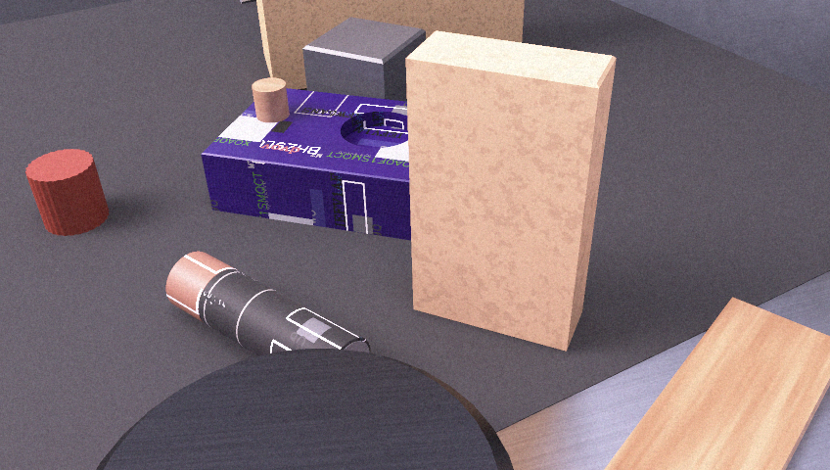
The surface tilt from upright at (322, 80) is 0 degrees.
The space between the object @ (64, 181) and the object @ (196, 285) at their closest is 0.061 m.
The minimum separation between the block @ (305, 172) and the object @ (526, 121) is 0.021 m.
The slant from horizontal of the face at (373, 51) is 0 degrees.
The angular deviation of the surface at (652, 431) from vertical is 90 degrees.
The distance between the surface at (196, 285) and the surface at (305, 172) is 0.059 m.
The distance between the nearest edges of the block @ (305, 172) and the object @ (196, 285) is 0.040 m.
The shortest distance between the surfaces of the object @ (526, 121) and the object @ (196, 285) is 0.027 m.
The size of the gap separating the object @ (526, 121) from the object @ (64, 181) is 0.122 m.
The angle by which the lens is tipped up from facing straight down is 54 degrees.
